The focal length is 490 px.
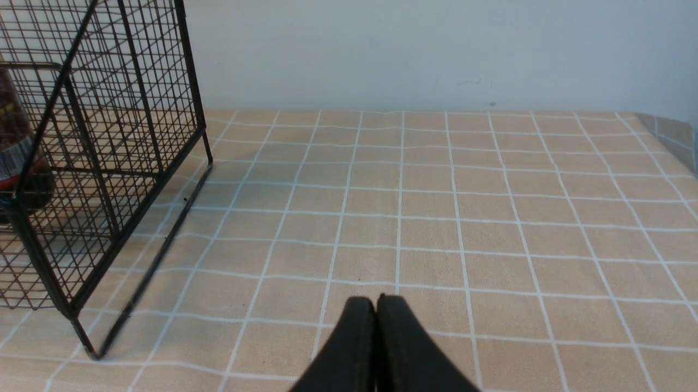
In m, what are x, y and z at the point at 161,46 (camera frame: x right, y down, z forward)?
(-0.213, -0.171, 0.535)

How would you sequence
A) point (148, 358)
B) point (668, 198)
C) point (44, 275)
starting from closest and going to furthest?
point (44, 275), point (148, 358), point (668, 198)

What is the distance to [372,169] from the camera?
18.89 inches

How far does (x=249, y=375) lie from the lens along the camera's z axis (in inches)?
11.68

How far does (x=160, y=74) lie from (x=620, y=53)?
1.668ft

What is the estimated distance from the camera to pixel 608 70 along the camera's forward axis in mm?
556

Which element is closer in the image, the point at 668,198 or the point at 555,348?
the point at 555,348

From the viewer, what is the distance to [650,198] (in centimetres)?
44.1

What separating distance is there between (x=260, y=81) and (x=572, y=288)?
1.327 ft

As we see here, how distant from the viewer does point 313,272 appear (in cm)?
36.8

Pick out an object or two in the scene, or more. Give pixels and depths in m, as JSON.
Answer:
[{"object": "counter", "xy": [674, 142], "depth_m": 0.519}]

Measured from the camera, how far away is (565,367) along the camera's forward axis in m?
0.301

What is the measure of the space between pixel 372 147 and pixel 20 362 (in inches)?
13.57

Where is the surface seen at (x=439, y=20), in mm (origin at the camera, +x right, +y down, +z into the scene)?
(85, -197, 530)

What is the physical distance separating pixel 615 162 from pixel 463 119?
16.3 centimetres

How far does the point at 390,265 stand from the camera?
0.373 meters

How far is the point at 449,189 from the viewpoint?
17.78 inches

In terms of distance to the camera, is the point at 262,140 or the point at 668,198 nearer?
the point at 668,198
